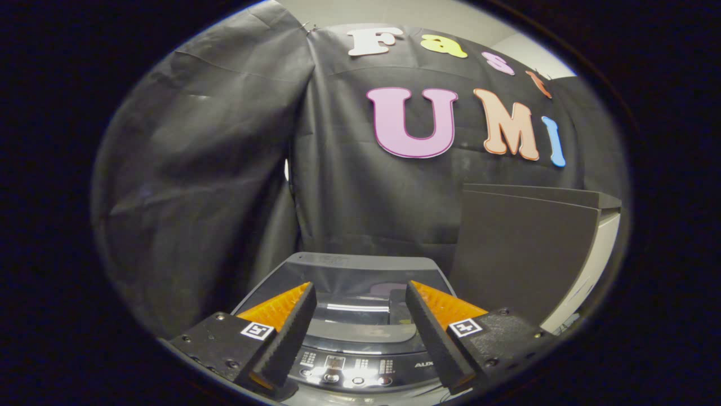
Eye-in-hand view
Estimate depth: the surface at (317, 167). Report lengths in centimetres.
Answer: That's 56.4 centimetres.
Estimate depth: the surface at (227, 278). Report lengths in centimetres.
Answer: That's 30.3 centimetres.
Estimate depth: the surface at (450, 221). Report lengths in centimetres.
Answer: That's 59.1 centimetres.
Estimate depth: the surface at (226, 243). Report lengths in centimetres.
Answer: That's 31.4 centimetres.
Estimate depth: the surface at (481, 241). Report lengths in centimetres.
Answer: That's 27.8 centimetres.
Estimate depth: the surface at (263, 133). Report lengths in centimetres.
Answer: That's 39.5 centimetres.
